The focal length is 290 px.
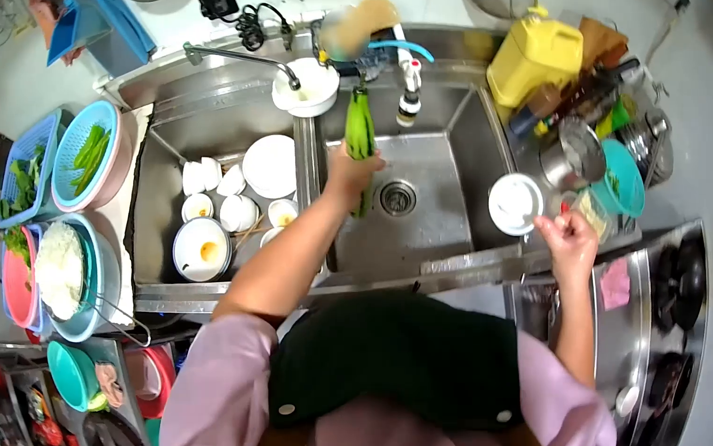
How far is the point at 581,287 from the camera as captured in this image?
10.47 inches

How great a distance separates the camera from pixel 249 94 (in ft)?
2.59

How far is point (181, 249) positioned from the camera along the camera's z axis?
0.77m

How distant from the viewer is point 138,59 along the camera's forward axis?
0.45 meters

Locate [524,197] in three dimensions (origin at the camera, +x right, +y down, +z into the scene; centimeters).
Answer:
(22.4, -3.3, 33.7)

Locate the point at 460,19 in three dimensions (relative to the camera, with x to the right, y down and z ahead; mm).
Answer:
(279, -522, 577)

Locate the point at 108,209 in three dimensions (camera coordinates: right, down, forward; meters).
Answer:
(-0.678, -0.035, 0.578)

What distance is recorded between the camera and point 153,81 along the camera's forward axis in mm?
606

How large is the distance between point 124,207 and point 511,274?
0.98 meters

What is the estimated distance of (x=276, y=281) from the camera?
329 mm

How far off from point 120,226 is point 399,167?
2.836 ft

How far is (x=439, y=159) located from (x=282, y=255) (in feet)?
2.43

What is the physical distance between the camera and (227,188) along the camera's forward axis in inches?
33.81

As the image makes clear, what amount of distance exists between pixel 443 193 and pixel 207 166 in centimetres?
76.8

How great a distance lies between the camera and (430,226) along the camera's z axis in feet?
2.92

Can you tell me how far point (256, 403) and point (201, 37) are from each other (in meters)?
0.73

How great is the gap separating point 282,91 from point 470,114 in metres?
0.54

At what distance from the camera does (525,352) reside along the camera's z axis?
221 mm
